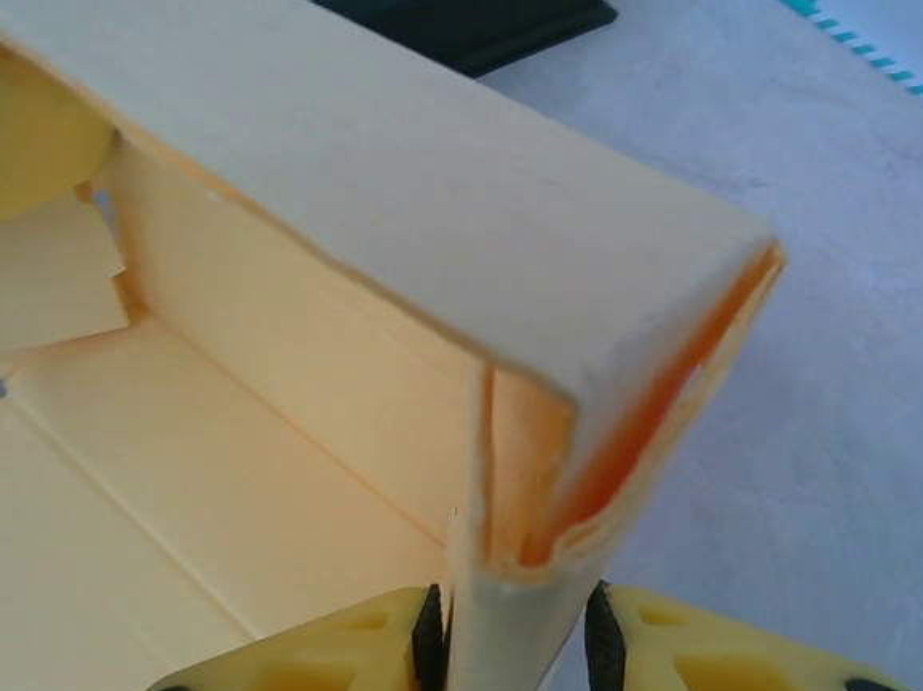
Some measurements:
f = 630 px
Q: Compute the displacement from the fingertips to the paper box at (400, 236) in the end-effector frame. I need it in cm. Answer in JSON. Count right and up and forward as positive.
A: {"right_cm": -1.2, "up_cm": 5.7, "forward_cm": -0.2}
